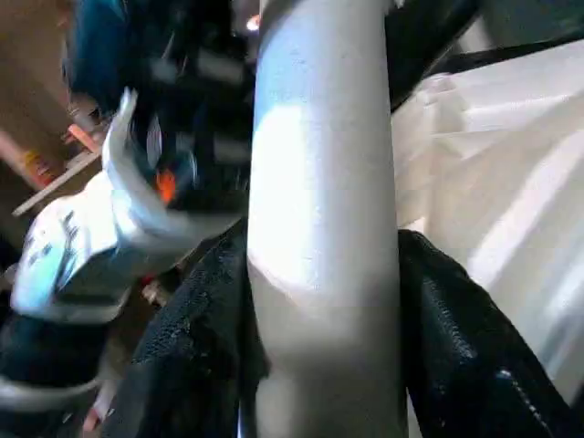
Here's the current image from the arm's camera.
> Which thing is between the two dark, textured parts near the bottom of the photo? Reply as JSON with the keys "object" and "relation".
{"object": "pale cylinder", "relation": "between the two dark textured parts"}
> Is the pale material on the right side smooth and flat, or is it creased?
It is creased, with visible folds.
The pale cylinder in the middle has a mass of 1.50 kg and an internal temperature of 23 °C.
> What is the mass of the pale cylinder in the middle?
The pale cylinder has a mass of 1.50 kg.
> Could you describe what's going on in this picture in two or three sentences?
A smooth, pale cylindrical object fills the middle of the view, with dark, textured gripper-like parts on both sides of it. Pale, creased material lies to the right, while blurry white and black shapes, possibly part of a robot arm, are on the left. The background is dim and out of focus, with a few small orange spots.
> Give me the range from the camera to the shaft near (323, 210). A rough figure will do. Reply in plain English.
Measured from the camera, the shaft near (323, 210) is 8 cm away.
